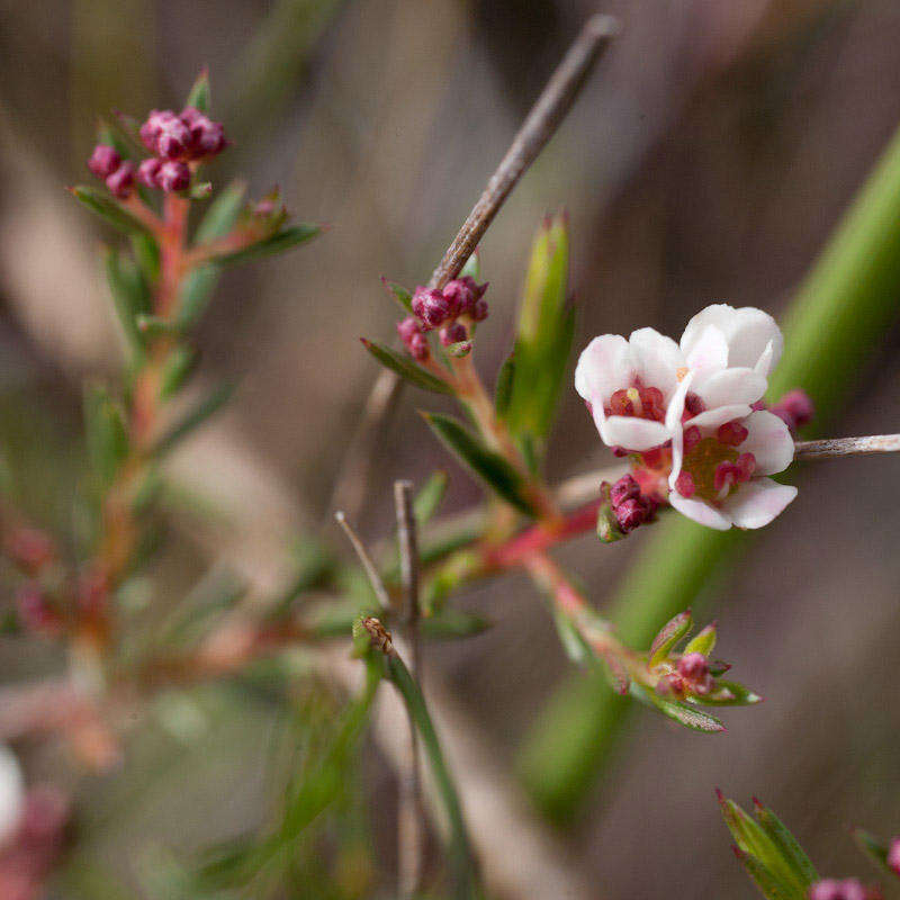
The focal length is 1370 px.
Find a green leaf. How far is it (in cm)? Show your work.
Location: (542, 335)
Endpoints: (536, 441), (558, 216)
Apparent size = sqrt((558 - 536)^2 + (441 - 216)^2) = 226 px
Real size: about 1.1 cm
Distance = focal length * real size / apparent size = 1370 * 1.1 / 226 = 6.7 cm
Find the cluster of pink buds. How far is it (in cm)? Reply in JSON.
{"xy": [177, 146], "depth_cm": 6.0}
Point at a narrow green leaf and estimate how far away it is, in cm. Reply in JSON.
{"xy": [127, 297], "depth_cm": 7.0}
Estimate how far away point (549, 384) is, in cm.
6.9
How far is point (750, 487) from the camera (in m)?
0.057
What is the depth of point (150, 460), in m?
0.079
